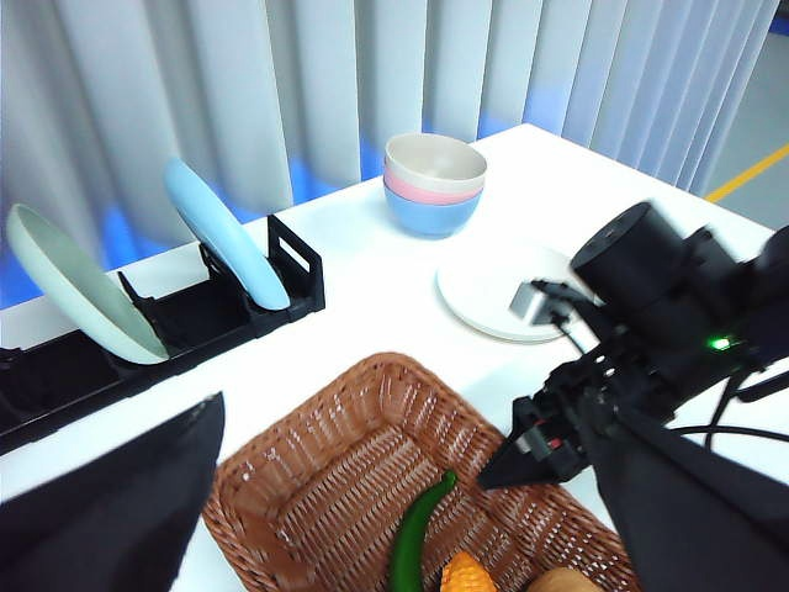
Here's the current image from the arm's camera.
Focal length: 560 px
Tell me whether the cucumber near [417, 535] sits left of the fingers. Reply YES or NO.
Answer:
NO
At what distance from the camera does the cucumber near [417, 535] appear?
Answer:
~45.0 centimeters
What is the vertical displacement of the cucumber near [417, 535] from the gripper axis in the end effector's frame?
Answer:
26.6 centimeters down
